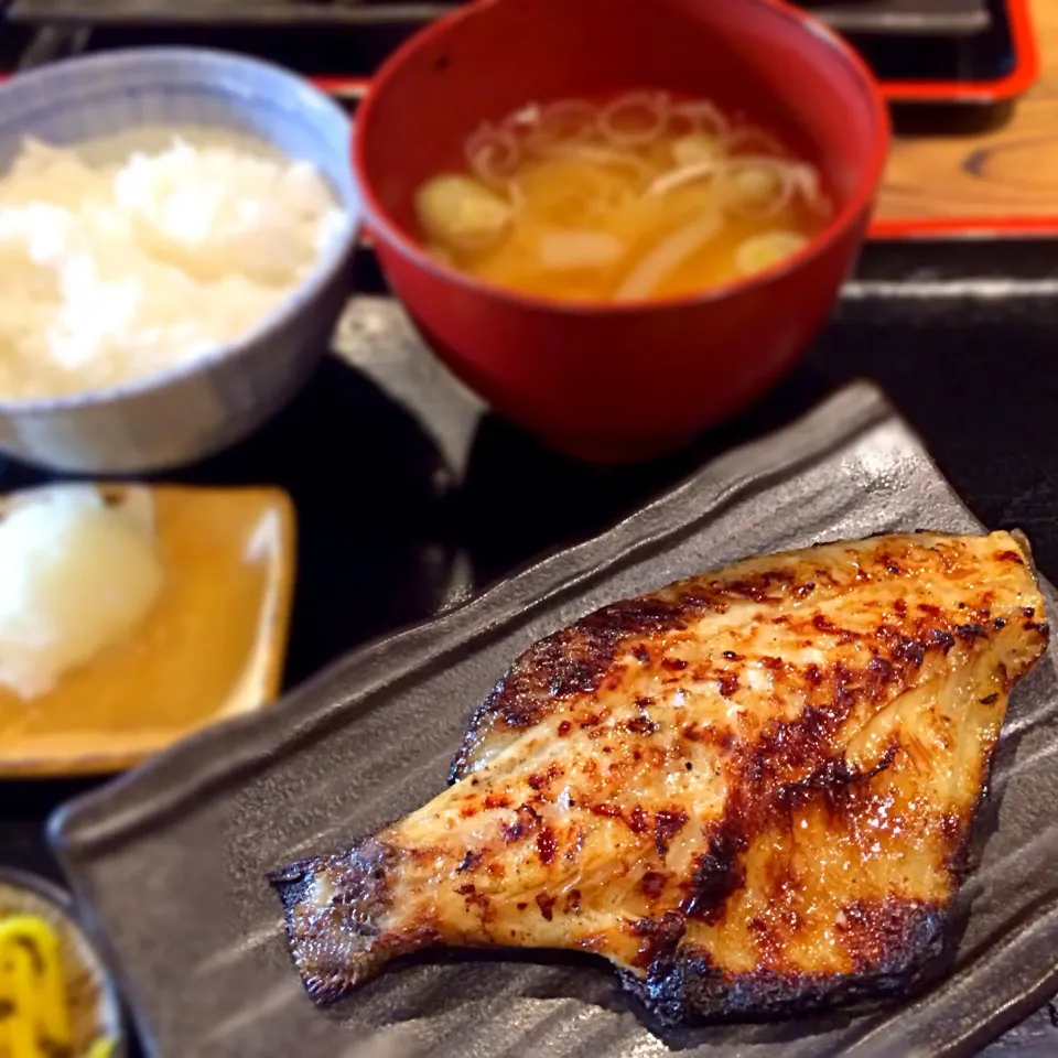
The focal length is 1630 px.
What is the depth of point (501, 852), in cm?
36.9
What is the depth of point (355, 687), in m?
0.408
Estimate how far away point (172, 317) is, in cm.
48.1
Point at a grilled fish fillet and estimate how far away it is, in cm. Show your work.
Position in the image: (712, 786)
Edge pixels: (299, 957), (1043, 648)
Size in pixels = sqrt((1043 - 299)**2 + (957 - 648)**2) = 806 px
True size ~ 18.5 cm
Depth = focal length * true size / size in pixels = 1630 * 18.5 / 806 = 37.4 cm
